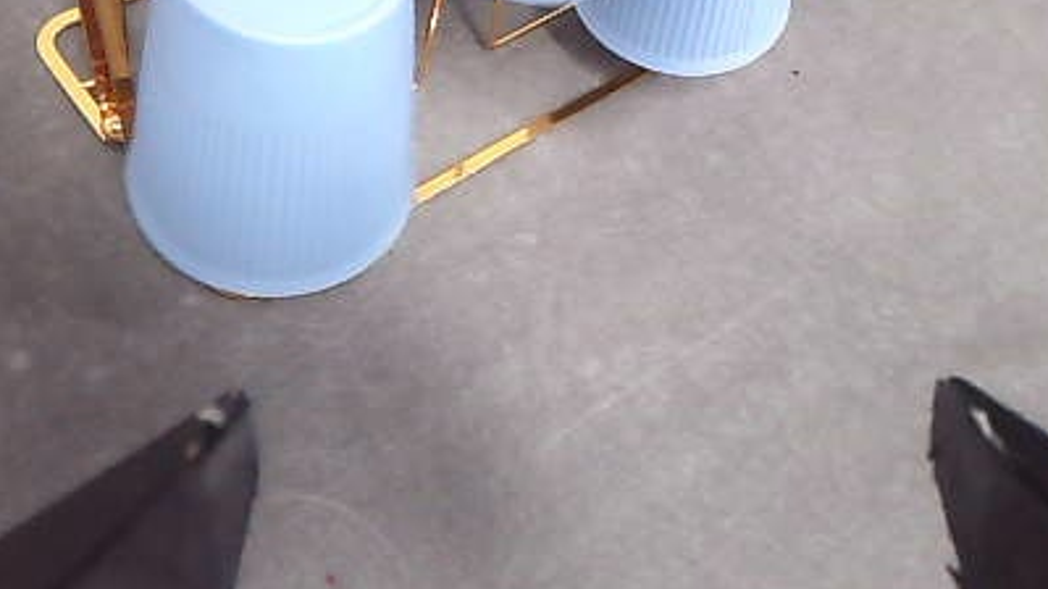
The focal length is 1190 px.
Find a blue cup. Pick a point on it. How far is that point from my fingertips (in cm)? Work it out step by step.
Where the fingertips would meet: pixel (607, 422), depth ≈ 12.3 cm
Blue cup: pixel (271, 159), depth ≈ 30.0 cm
Ahead = object depth − fingertip depth = 30.0 − 12.3 = 17.7 cm
Right of the fingertips ≈ -8.3 cm
Down from the fingertips ≈ -2.4 cm
Straight-line distance = √(ahead² + right² + down²) = √(17.7² + (-8.3)² + (-2.4)²) = 19.7 cm
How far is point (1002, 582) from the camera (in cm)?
10.4
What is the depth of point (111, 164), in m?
0.401
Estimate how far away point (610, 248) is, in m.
0.428
